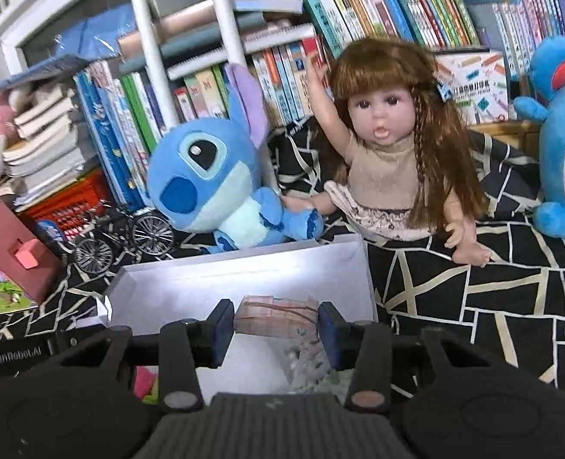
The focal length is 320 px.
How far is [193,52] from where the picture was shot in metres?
0.367

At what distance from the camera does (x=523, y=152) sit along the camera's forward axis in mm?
328

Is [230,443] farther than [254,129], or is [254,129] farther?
[254,129]

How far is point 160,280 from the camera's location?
36.7 centimetres

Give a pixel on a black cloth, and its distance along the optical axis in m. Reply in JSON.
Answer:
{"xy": [472, 300], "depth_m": 0.248}

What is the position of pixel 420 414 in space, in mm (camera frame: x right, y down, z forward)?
(26, 34, 49)

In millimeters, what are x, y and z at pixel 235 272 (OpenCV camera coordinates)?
(-51, 47, 346)

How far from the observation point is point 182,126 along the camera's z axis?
326mm

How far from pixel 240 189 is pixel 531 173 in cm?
36.5

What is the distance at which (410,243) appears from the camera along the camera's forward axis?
33.3cm

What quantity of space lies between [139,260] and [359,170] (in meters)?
0.334

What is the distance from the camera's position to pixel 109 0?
474 mm

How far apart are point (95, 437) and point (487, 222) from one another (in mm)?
396

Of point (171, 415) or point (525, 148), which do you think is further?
point (525, 148)

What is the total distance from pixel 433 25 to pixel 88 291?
628 millimetres

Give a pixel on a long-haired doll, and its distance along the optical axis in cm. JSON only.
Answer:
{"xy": [387, 149], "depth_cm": 30.0}

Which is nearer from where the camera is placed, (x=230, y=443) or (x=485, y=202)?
(x=230, y=443)

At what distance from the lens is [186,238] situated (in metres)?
0.456

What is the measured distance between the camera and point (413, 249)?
324 millimetres
